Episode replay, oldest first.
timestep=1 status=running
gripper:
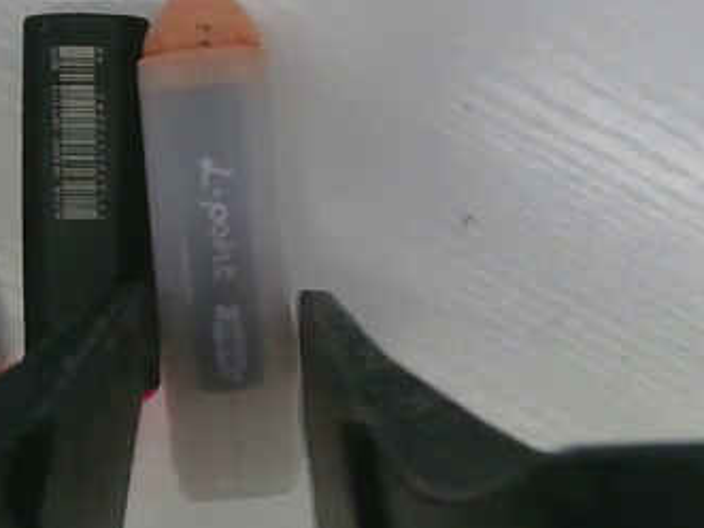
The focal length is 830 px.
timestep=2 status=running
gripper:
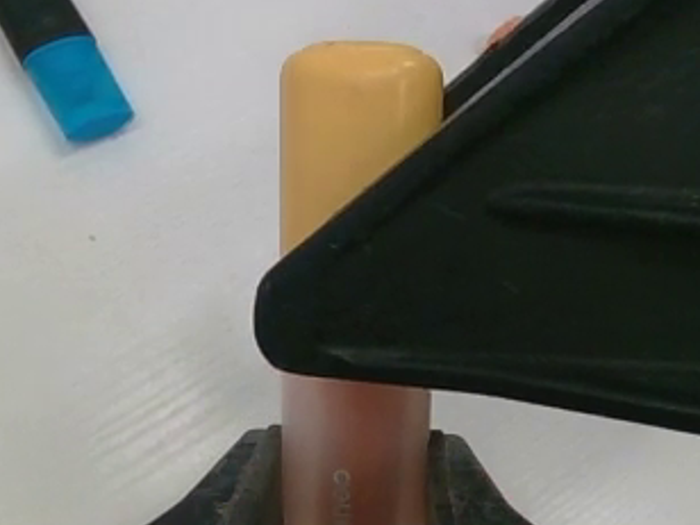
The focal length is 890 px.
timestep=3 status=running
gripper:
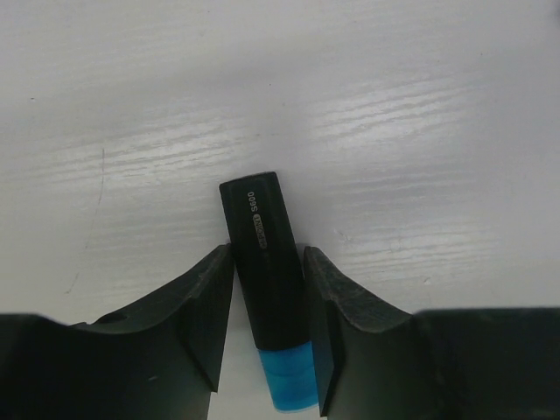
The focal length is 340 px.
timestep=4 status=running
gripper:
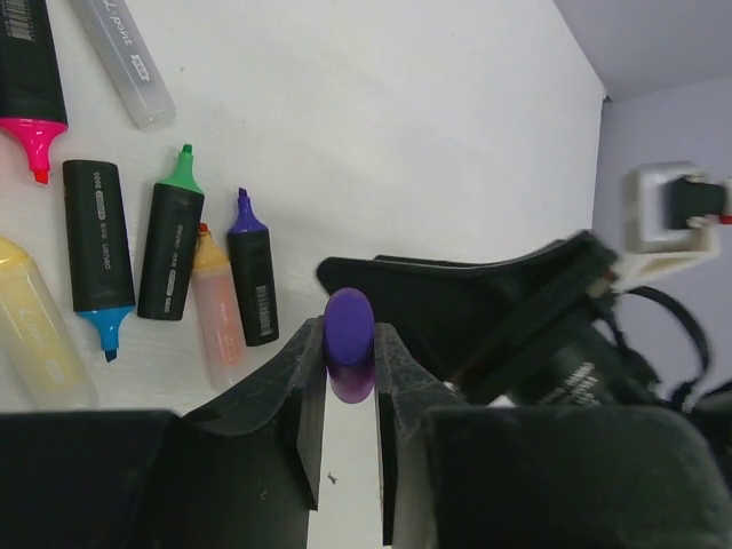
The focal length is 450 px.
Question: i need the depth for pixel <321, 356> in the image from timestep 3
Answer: 90mm

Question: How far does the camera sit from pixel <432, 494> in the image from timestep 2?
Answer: 125mm

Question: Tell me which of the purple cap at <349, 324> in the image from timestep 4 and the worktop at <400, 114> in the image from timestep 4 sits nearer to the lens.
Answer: the purple cap

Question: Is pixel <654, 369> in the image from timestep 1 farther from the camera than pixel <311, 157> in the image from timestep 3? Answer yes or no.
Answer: yes

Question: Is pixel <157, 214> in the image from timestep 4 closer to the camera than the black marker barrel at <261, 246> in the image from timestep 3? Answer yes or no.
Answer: no

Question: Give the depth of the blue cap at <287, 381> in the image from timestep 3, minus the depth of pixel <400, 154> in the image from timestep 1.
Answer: -22mm

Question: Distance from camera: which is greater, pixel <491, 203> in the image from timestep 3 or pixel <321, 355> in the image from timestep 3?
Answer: pixel <491, 203> in the image from timestep 3

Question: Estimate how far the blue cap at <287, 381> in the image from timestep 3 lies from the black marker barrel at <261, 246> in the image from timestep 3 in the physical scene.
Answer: 60mm

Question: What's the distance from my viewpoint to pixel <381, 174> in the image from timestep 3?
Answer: 142mm

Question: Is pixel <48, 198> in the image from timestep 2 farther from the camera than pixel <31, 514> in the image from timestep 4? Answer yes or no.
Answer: yes

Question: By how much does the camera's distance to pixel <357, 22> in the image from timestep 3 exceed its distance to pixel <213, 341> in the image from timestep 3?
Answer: 23mm

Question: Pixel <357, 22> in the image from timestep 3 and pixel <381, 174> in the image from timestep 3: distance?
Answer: 59mm

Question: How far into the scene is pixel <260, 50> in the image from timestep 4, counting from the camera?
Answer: 294mm

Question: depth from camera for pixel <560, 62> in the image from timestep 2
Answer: 102mm

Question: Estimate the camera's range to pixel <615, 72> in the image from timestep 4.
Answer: 767mm

